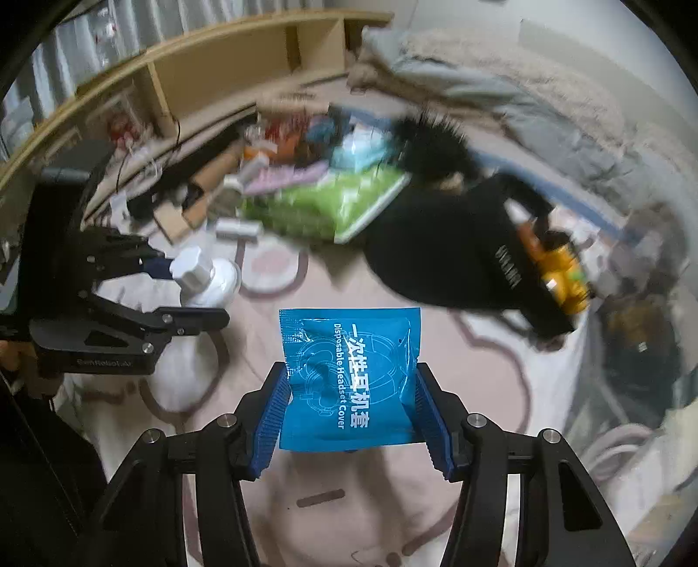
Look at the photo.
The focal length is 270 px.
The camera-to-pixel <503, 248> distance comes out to 19.4 cm.
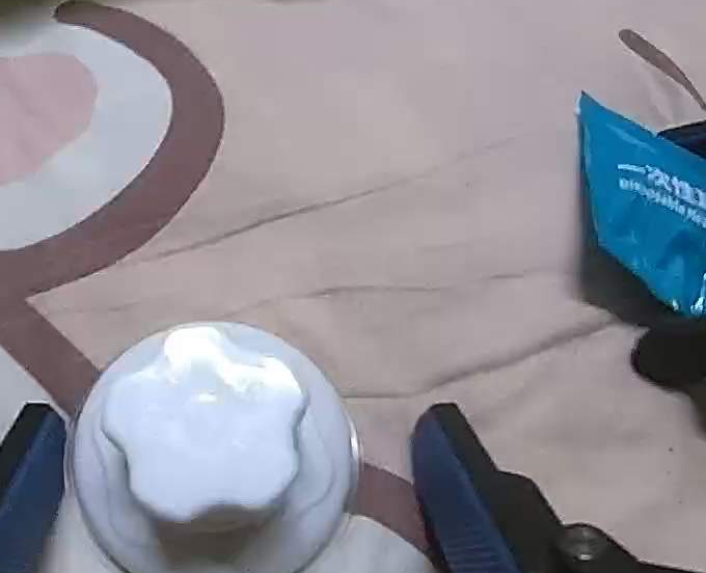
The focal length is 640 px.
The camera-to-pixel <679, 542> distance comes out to 12.2 cm.
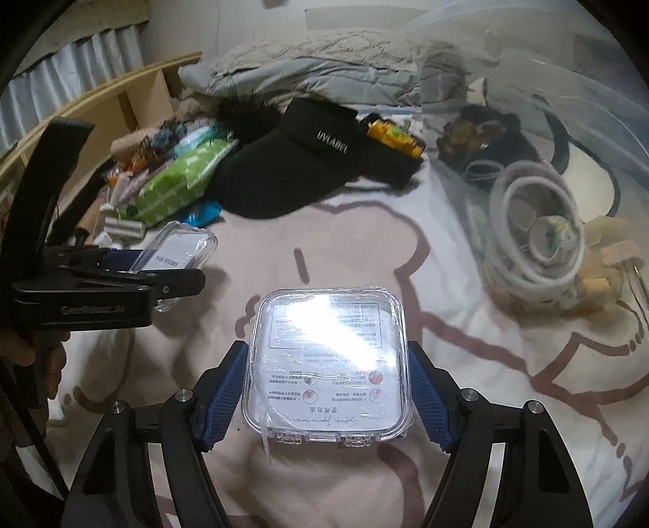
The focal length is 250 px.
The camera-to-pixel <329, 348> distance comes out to 11.1 cm.
